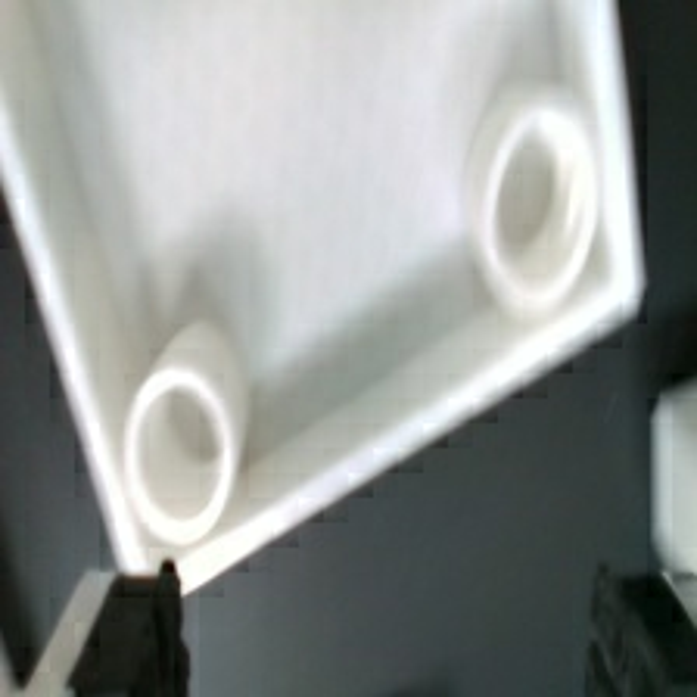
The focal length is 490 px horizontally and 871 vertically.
Is point (648,496) less than 48 cm from the camera? (yes/no)
Yes

Is point (178,368) less than 28 cm from the camera? (yes/no)
Yes

Is the panel at (312,219) less than 9 cm from the camera? (yes/no)
No

